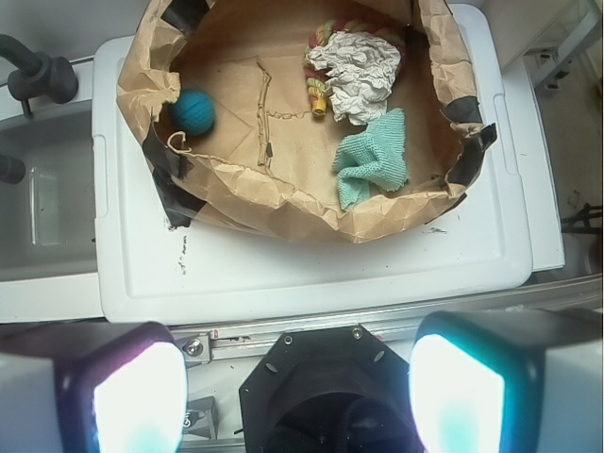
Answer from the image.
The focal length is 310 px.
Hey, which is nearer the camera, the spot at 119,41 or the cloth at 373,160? the cloth at 373,160
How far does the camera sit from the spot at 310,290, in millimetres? 291 millimetres
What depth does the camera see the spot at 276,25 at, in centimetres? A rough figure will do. 30 centimetres
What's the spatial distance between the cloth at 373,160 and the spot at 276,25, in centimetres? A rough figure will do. 18 centimetres
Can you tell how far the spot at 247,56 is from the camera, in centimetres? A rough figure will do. 31 centimetres
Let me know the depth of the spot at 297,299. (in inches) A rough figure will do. 11 inches
